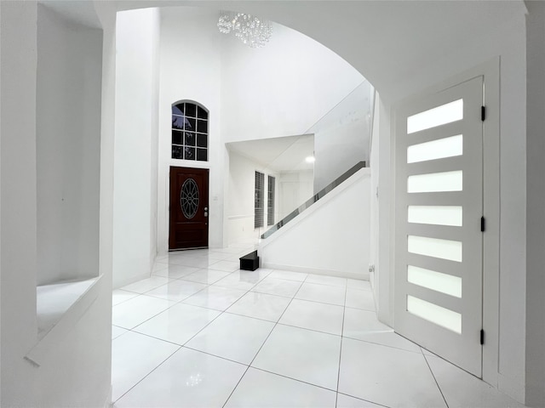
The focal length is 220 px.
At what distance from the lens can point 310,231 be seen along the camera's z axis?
4098 millimetres

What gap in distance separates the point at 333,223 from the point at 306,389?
272 cm

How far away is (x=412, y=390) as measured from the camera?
58.7 inches

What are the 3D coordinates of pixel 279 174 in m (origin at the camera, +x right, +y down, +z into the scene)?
(0.17, -0.68, 5.11)

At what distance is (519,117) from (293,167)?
3.68 m

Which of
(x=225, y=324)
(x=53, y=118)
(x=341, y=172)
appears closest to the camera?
(x=53, y=118)

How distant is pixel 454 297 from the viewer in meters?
1.77

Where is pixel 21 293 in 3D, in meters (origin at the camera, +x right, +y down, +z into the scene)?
(-0.68, 0.24, 0.60)

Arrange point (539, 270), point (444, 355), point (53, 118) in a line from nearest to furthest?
point (53, 118)
point (539, 270)
point (444, 355)

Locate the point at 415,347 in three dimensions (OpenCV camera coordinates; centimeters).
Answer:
(127, 128, 196)

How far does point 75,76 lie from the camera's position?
1158 millimetres

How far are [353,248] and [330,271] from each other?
58 cm

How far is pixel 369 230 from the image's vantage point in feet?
11.9

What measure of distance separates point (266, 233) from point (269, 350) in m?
2.82

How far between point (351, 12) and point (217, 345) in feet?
9.23

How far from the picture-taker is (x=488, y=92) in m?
1.59

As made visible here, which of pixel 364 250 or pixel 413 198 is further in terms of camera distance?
pixel 364 250

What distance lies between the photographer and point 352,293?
3.16 metres

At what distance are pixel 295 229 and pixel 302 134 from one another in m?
2.68

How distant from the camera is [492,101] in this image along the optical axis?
1568mm

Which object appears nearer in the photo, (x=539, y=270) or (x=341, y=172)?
(x=539, y=270)

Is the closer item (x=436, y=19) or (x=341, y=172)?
(x=436, y=19)

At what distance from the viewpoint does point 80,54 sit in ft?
3.86
